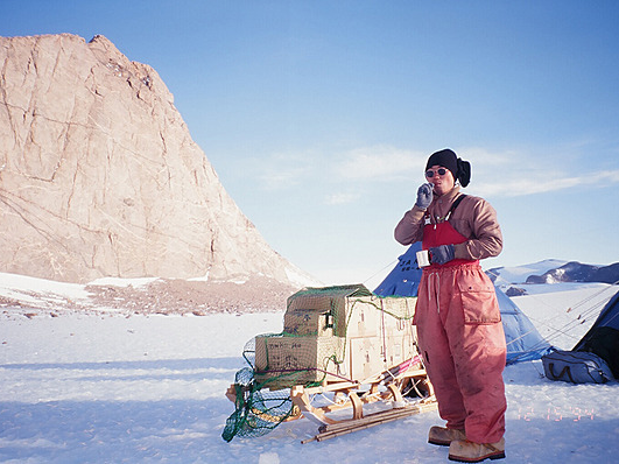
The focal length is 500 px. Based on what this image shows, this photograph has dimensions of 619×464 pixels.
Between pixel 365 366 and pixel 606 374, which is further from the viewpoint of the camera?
pixel 606 374

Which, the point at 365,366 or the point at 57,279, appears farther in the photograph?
the point at 57,279

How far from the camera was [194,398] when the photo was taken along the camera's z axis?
6927mm

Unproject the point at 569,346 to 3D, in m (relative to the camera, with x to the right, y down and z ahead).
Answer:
(5.65, 2.50, 10.74)

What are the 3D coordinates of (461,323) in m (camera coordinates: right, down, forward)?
(1.17, 0.71, 3.83)

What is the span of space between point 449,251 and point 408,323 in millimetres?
2154

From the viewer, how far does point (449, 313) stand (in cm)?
391

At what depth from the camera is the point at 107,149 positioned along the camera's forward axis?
124 feet

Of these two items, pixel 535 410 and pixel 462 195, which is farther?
pixel 535 410

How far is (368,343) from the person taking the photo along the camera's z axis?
528 centimetres

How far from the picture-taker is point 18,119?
35.4 metres

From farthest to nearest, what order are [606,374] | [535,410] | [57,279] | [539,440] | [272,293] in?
[272,293], [57,279], [606,374], [535,410], [539,440]

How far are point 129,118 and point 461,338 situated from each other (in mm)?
41212

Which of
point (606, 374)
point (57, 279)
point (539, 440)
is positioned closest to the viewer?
point (539, 440)

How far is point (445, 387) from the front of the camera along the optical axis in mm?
4066

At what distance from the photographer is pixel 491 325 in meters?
3.86

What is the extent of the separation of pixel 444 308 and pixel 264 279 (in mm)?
38991

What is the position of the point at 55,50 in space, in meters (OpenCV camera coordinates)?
(-19.71, -14.06, 38.81)

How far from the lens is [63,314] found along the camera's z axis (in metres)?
22.1

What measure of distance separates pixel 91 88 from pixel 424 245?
135ft

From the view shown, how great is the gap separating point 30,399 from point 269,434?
3.92m

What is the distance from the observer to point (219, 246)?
136 ft

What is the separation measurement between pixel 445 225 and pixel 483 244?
391 millimetres
